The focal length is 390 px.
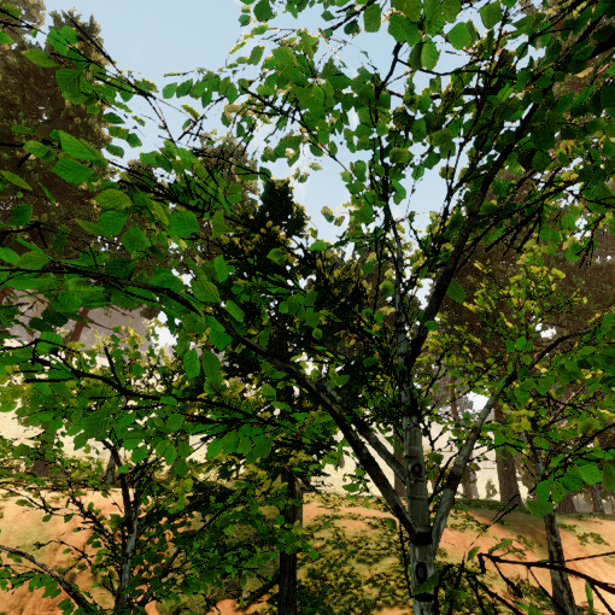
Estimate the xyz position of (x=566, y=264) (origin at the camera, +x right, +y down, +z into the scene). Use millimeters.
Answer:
(23769, -3835, 33923)

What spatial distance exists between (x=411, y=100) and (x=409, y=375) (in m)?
3.00

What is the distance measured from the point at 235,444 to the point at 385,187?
2112 millimetres

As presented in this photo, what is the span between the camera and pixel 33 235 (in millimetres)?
22330

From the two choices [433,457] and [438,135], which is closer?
[438,135]

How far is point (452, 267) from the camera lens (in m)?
3.08

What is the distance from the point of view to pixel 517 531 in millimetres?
17597

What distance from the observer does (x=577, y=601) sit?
13.5 meters

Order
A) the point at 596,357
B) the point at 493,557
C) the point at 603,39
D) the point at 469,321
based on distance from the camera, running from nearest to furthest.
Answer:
the point at 493,557 → the point at 603,39 → the point at 596,357 → the point at 469,321

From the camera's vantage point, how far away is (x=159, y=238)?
518 centimetres

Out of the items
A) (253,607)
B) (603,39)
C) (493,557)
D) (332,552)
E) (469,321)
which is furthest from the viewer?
(469,321)

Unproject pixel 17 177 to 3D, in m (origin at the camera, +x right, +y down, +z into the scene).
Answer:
(-1.59, -0.70, 2.34)

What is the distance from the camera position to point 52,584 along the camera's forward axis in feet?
9.23

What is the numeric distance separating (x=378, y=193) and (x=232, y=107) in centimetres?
434

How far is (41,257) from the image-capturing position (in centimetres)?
192

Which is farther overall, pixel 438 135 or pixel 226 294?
pixel 226 294

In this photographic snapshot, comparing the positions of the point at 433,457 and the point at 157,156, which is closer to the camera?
the point at 157,156

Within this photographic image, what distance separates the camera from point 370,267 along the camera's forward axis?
9.23ft

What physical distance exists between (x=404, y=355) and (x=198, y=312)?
190 centimetres

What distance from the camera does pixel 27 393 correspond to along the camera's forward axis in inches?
117

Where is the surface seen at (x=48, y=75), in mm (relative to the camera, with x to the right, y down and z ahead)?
(-17513, -15694, 29310)

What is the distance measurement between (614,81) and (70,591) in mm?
6506

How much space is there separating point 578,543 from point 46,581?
23176mm
